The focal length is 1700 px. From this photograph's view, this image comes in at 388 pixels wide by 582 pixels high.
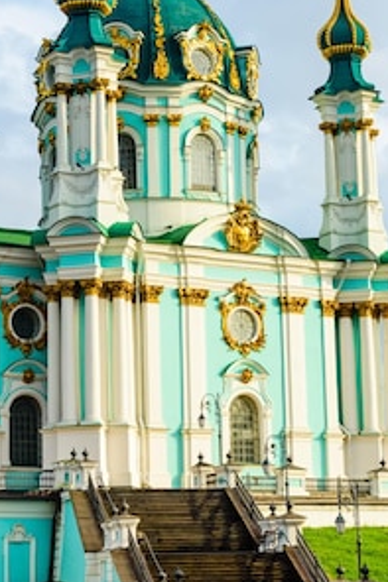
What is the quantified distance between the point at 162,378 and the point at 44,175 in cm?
907

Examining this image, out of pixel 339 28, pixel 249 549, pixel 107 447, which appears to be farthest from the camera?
pixel 339 28

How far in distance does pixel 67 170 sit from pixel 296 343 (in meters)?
9.17

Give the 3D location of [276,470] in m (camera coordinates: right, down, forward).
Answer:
(2.39, 5.22, 49.32)

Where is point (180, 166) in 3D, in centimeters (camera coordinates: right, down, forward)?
(-44, -396, 5381)

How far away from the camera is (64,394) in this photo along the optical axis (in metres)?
47.9

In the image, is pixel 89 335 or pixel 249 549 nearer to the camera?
pixel 249 549

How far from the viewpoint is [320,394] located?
53198 millimetres

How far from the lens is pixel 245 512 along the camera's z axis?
41505mm

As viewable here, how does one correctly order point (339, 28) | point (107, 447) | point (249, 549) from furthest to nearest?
point (339, 28), point (107, 447), point (249, 549)

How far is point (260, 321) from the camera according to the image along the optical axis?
171 feet

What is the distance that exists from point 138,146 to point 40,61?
4.40 metres

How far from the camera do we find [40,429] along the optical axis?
4907 cm

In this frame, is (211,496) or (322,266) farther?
(322,266)

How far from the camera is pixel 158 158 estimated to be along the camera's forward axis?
2111 inches

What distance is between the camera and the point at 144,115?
53.5m

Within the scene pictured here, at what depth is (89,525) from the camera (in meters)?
40.1

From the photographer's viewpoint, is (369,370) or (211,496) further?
(369,370)

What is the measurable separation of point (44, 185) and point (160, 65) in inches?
214

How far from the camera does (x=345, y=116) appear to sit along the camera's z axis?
5620 cm

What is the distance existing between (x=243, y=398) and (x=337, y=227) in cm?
724

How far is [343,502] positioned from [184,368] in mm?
6312

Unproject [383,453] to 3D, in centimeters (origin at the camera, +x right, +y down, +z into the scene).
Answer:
(595, 512, 5370)
